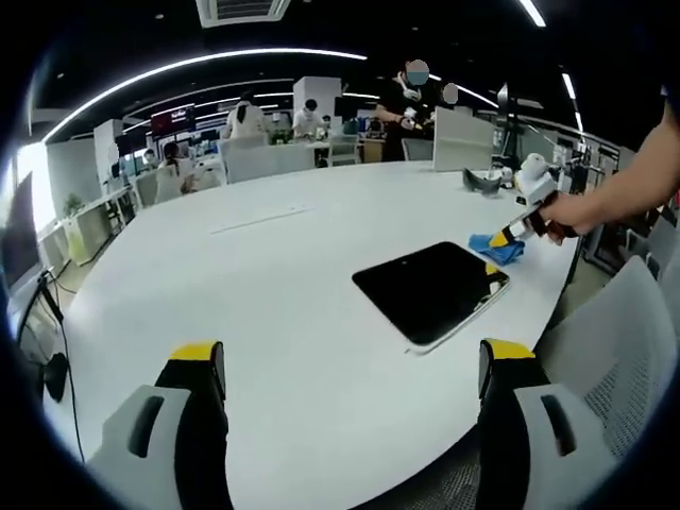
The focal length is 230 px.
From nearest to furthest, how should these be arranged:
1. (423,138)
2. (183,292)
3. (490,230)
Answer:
(183,292), (490,230), (423,138)

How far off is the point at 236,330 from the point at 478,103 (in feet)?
19.800

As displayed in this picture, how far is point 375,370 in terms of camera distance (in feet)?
0.713

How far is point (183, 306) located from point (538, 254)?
742mm

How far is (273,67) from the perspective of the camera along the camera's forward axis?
11.789 feet

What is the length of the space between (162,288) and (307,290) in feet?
1.051

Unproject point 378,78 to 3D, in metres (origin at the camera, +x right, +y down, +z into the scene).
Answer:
(0.694, -3.986, 3.925)

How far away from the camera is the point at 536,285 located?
1.008 feet

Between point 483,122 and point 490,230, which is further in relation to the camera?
point 483,122

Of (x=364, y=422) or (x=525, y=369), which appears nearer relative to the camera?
(x=525, y=369)

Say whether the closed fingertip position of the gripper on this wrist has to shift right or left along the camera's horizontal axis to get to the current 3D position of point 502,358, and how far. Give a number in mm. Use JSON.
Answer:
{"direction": "right", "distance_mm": 68}

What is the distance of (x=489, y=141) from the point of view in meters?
1.224

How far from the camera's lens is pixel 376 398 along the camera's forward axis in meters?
0.188

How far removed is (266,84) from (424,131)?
4761 mm

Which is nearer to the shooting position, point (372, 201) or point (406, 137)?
point (372, 201)

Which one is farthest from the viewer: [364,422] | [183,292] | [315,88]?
[315,88]

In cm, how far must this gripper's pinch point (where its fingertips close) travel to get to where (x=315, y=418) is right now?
11.8

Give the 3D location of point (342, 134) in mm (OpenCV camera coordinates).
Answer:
(-87, -1923, 3262)

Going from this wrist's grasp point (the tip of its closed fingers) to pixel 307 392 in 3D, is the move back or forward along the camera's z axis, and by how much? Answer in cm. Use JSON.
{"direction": "forward", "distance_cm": 7.1}

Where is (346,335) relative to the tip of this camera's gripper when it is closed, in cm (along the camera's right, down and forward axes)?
(0.1, 4.7, 13.7)

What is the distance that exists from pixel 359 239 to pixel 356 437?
0.375 m

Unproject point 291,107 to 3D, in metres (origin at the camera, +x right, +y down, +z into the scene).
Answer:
(-1.370, -3.555, 4.520)

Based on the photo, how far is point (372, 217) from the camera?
58.1cm

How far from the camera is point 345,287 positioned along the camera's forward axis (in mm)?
340

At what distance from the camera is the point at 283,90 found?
4204 mm

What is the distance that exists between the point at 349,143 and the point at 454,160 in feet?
8.132

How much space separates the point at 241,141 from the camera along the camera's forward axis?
1.705 meters
